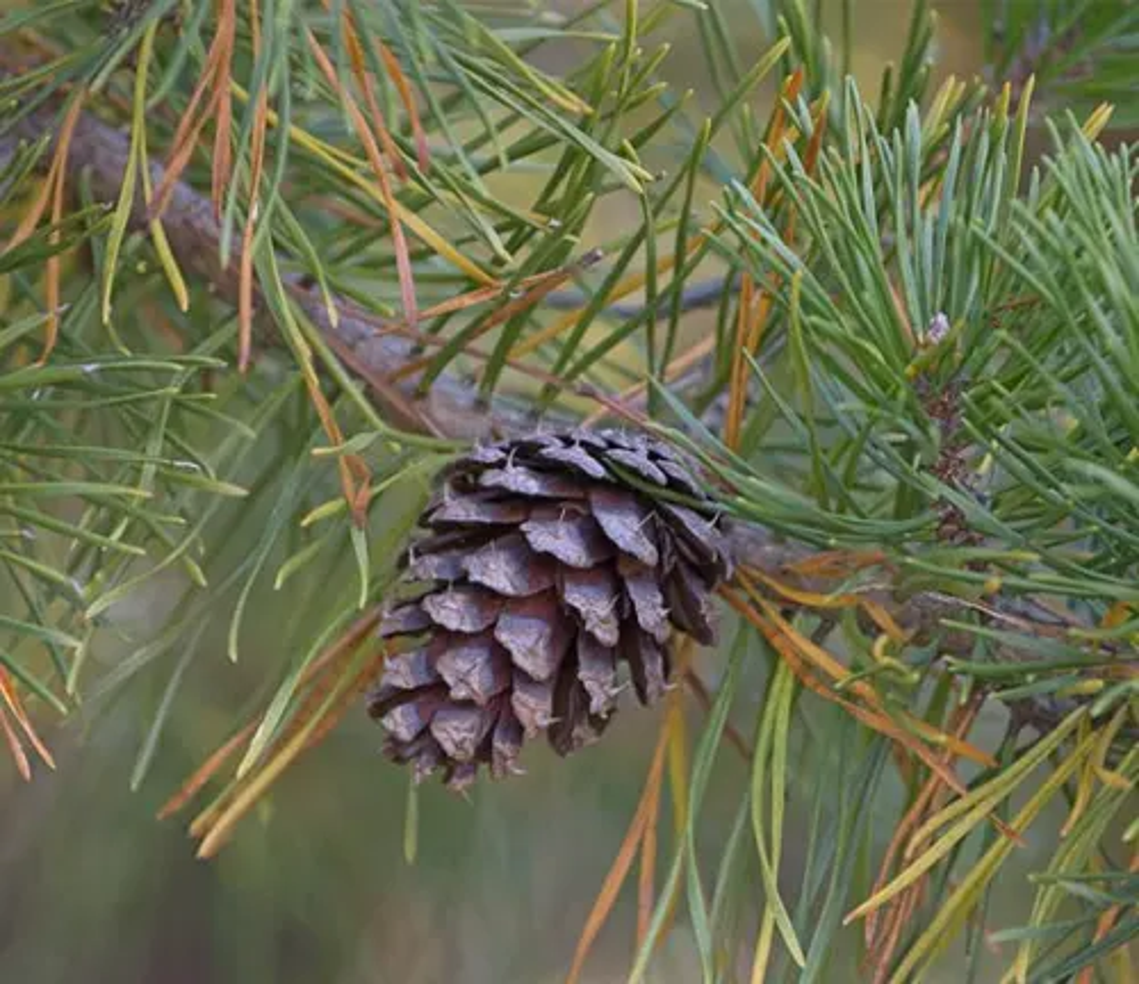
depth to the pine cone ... 325 millimeters
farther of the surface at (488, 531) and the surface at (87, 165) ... the surface at (87, 165)
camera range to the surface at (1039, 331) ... 307 millimeters
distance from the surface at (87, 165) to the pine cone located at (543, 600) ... 115 millimeters
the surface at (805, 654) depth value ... 341 millimeters
